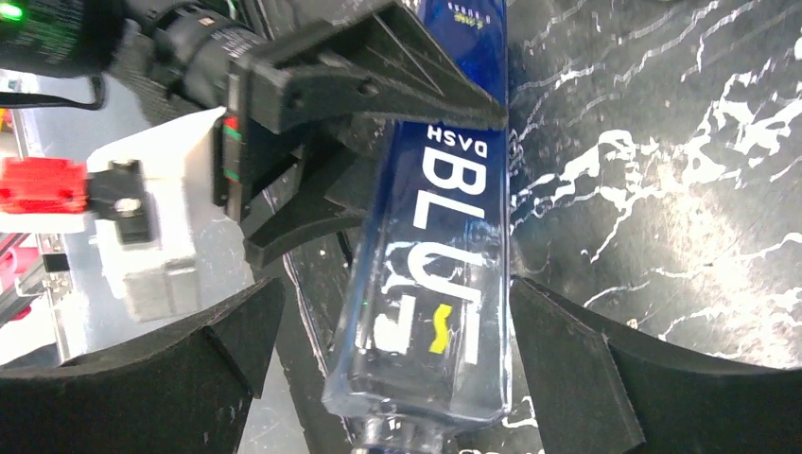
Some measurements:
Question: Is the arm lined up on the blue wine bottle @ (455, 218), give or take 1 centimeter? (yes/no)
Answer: no

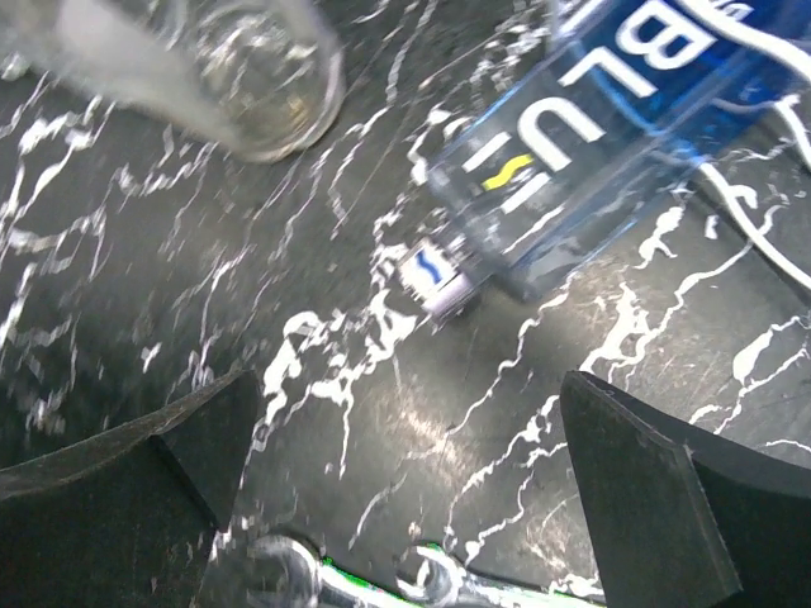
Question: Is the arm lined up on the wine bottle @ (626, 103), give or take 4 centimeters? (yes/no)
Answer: no

